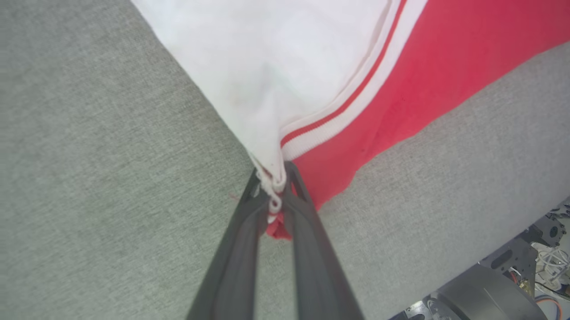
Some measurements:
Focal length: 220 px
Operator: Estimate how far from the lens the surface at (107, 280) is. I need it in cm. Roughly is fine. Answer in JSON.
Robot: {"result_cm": 12}
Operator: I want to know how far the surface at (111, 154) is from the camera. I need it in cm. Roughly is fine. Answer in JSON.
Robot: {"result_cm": 11}
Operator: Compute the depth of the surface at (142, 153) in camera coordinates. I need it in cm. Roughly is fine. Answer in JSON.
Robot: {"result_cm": 11}
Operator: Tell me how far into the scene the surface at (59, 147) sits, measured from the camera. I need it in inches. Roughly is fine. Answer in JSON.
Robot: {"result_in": 4}
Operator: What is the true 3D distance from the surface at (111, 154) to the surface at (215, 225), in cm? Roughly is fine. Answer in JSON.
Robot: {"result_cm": 7}
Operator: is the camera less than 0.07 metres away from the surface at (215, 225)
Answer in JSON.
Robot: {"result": false}
